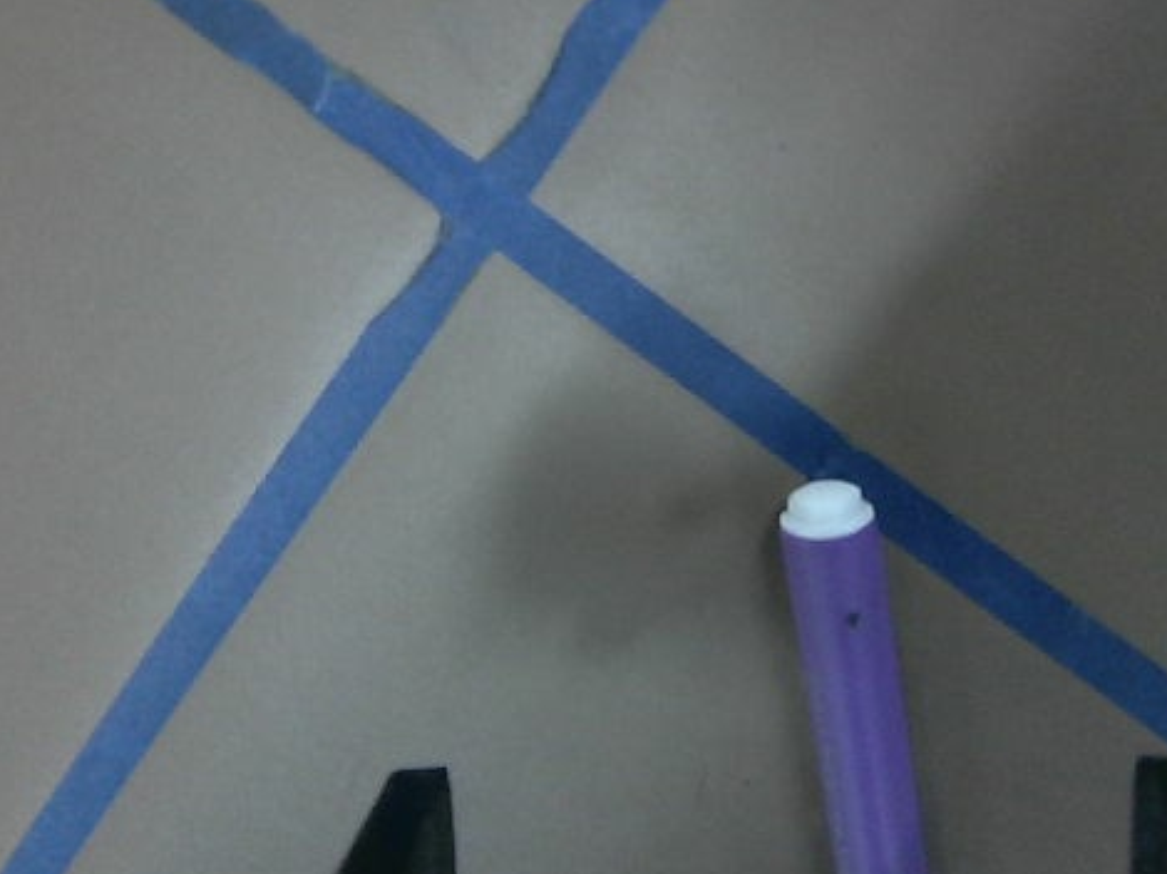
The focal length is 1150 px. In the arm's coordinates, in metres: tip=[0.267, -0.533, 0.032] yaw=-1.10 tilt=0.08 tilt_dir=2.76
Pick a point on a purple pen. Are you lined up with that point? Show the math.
Purple pen: pixel (830, 535)
Where the gripper would land: (783, 668)
Gap right in the picture ≈ 0.008 m
Gap up in the picture ≈ 0.029 m
Picture right, in the arm's axes = (cos(yaw), sin(yaw)) = (cos(-1.10), sin(-1.10)) = (0.454, -0.891)
Picture up, in the arm's axes = (-sin(yaw), cos(yaw)) = (0.891, 0.454)
Move = gap right · picture right + gap up · picture up = 0.008 · (0.454, -0.891) + 0.029 · (0.891, 0.454) = (0.029, 0.006) m
Goal = tip + move = (0.267, -0.533) + (0.029, 0.006) = (0.296, -0.527) m
Distance to move = √(0.029² + 0.006²) = 0.030 m
Lined up (within 0.02 m)? 0.030 ≥ 0.02, so no
